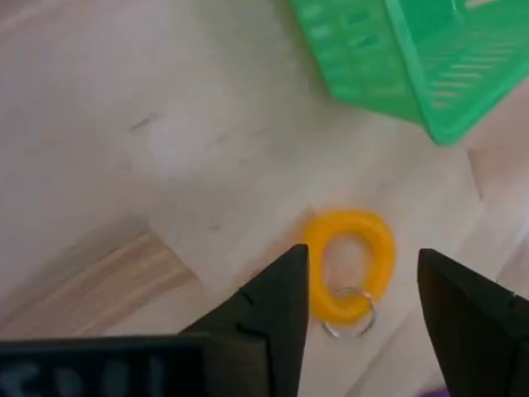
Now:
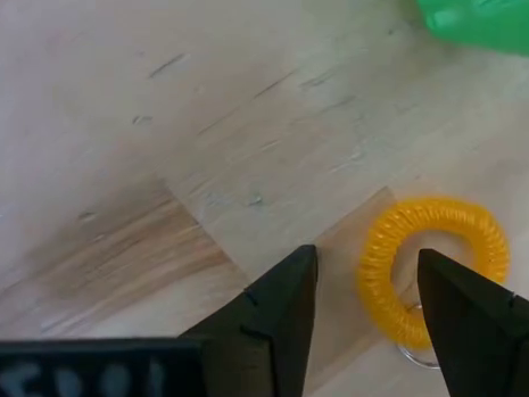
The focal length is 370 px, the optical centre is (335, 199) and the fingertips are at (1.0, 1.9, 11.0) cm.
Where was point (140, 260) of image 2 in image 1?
[125, 281]
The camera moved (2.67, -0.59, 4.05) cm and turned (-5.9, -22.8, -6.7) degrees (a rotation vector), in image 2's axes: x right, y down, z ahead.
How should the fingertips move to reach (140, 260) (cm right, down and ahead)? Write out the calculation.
In image 1: (125, 281)
Lens distortion: small
Without the rotation = (125, 281) rotated by (5.9, 22.8, 6.7) degrees = (288, 220)
Disparity in x = 288 - 140 = 148 px
Pixels from centre = 288 - 335 = -47 px
Depth = (focal length · move right - pixels from centre · move ahead) / disparity = (370 · 2.67 - (-47) · 4.05) / 148 = (987.9 - (-190.35)) / 148 = 1178.25 / 148 = 8.0 cm
Right of the camera = (x - centre x) · depth / focal length = (140 - 335) · 8.0 / 370 = -4.2 cm
Down from the camera = (y - centre y) · depth / focal length = (260 - 199) · 8.0 / 370 = 1.3 cm
From the fingertips = (right, down, depth) - fingertips = (-4.2, 1.3, 8.0) - (1.0, 1.9, 11.0) = (-5.2, -0.6, -3.0) cm
If I closed now, would that point be between the fingertips? no
